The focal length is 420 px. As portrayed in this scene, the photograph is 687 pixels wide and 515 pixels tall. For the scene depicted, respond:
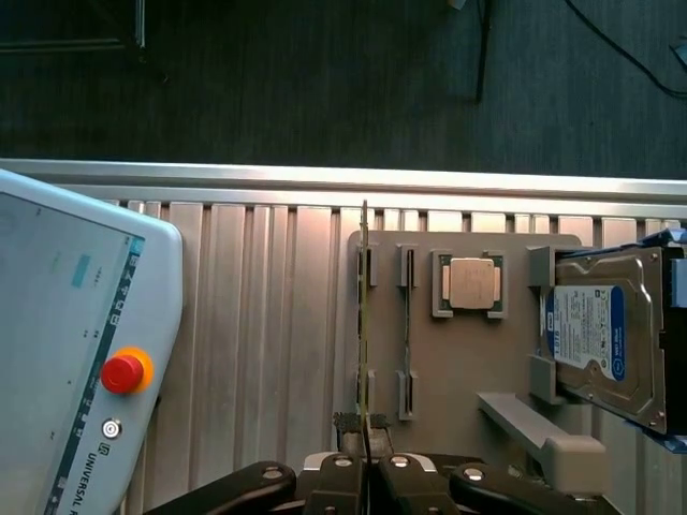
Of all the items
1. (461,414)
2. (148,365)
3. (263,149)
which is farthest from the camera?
(263,149)

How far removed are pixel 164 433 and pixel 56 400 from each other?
93mm

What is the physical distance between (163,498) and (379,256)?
291 millimetres

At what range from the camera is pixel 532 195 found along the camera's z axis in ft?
1.288

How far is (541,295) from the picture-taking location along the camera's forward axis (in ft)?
1.190

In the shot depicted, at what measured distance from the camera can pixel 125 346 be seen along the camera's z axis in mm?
343

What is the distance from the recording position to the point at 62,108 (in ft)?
4.102

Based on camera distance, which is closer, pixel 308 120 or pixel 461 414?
pixel 461 414

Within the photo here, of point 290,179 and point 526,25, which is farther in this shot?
point 526,25

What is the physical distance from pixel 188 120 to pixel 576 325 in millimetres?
1220

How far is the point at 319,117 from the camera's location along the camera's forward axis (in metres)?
1.244

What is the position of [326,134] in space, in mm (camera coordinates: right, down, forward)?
(-46, -375, 1240)

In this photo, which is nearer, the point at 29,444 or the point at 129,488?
the point at 29,444

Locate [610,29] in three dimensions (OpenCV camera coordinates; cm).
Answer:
(81.8, -71.2, 127.7)

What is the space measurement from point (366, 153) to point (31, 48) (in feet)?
3.149

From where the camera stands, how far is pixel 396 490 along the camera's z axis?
93mm

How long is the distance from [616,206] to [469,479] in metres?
0.377

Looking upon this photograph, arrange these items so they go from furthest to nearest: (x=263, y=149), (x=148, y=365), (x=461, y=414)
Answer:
(x=263, y=149) > (x=461, y=414) > (x=148, y=365)

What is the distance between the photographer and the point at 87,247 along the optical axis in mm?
354

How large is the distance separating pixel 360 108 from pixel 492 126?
0.394m

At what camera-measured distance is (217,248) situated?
0.389m

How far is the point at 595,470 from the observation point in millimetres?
231

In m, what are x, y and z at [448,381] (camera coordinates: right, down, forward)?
(0.092, 0.104, 0.370)
